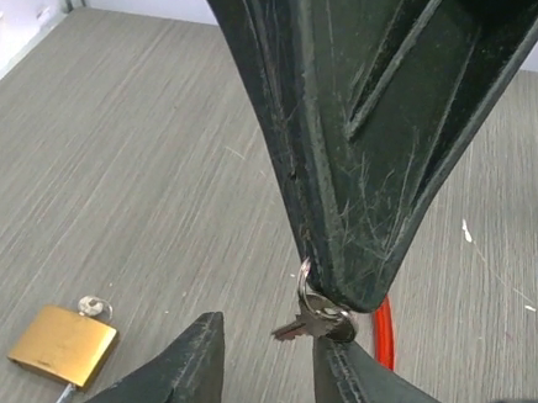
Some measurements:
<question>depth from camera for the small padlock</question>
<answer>Approx. 398mm</answer>
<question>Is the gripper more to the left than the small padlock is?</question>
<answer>No</answer>
